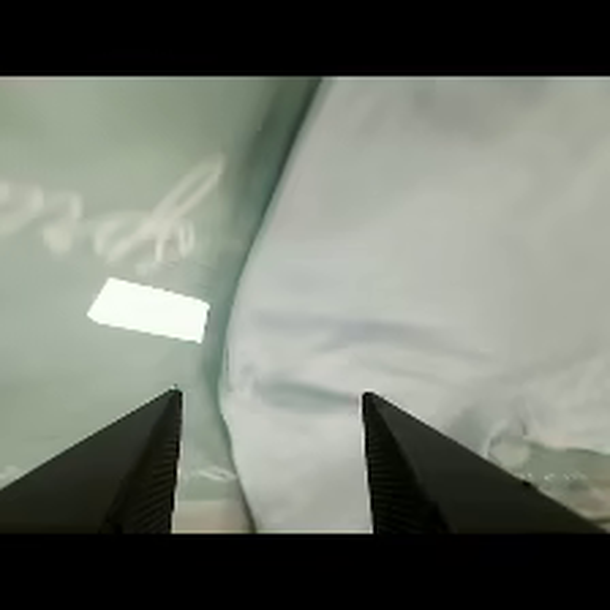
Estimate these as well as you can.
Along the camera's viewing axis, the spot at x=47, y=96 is 166 millimeters out.
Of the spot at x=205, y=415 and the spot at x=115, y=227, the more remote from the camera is the spot at x=205, y=415.
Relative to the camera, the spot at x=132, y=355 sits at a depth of 232 millimeters.
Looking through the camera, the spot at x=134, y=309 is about 220 millimeters away.
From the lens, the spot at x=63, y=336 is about 214 millimeters away.
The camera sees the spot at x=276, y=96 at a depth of 195 millimeters.
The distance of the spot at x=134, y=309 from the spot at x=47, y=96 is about 77 millimeters.
